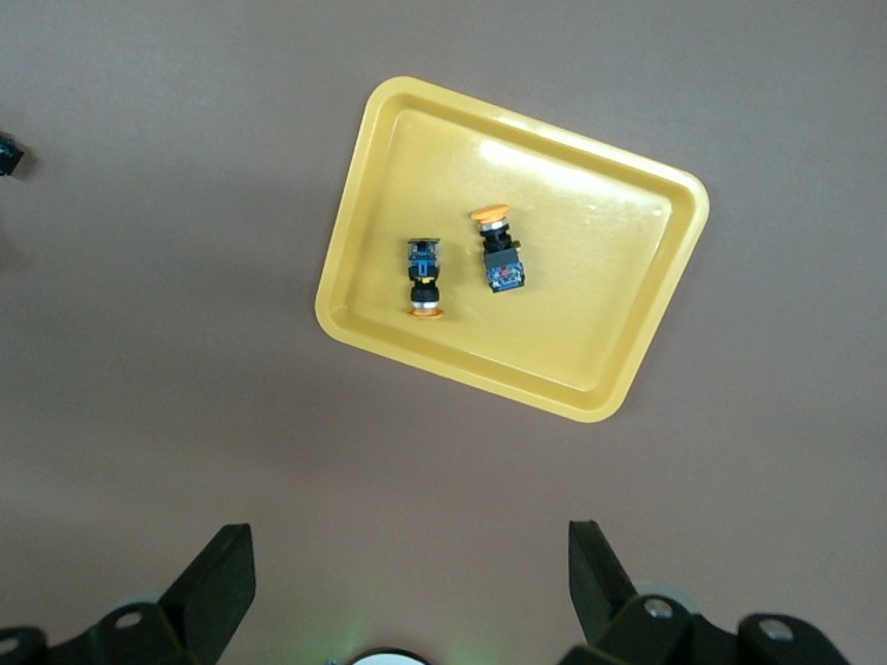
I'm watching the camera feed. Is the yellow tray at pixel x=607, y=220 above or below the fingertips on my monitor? Above.
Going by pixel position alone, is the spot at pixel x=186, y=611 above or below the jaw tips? Below.
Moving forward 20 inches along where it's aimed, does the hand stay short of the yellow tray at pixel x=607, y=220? No.
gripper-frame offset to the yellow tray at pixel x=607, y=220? 6.8 inches to the right, 5.1 inches up, 14.8 inches forward.
